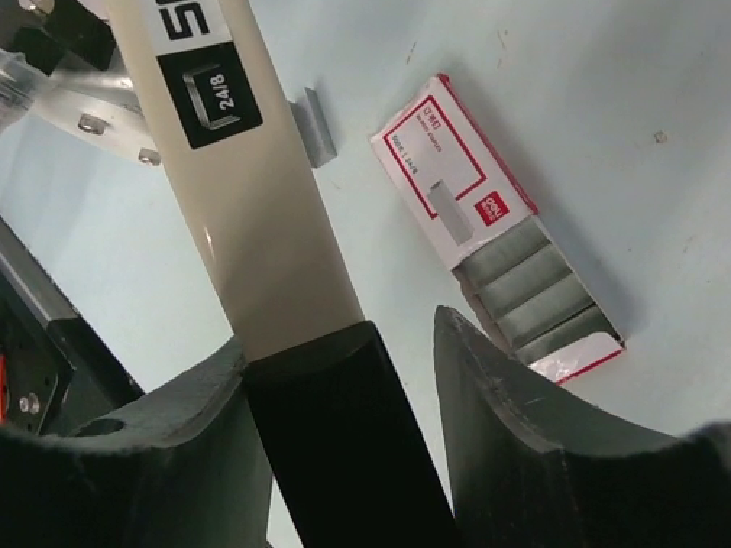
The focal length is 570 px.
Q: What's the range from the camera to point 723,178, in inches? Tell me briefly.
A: The range from the camera to point 723,178 is 7 in.
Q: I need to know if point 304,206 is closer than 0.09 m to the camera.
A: no
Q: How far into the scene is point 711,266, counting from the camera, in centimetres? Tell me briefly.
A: From the viewpoint of this photo, point 711,266 is 17 cm away.
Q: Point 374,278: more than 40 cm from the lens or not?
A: no
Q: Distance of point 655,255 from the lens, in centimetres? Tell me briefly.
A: In camera coordinates, point 655,255 has a depth of 18 cm.
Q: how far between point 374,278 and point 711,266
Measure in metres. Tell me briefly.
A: The direct distance between point 374,278 and point 711,266 works out to 0.12 m.
